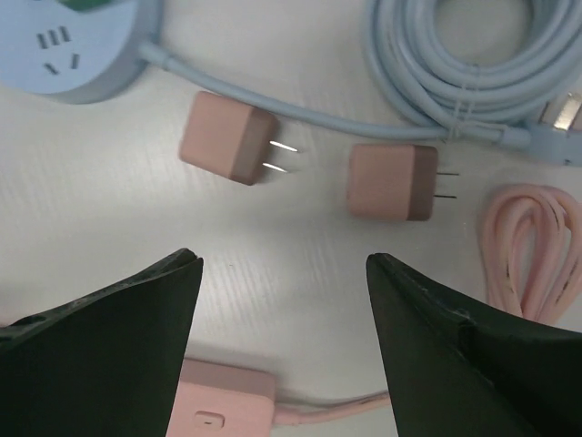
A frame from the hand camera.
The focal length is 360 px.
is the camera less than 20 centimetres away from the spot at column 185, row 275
Yes
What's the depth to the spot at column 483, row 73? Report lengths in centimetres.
It's 17.2 centimetres away.
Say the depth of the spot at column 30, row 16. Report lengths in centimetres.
18.2 centimetres or so.
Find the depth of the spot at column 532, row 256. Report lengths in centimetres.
Somewhere near 20.6 centimetres.
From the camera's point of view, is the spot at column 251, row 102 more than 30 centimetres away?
No
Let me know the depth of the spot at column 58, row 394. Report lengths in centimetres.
The depth is 6.2 centimetres.
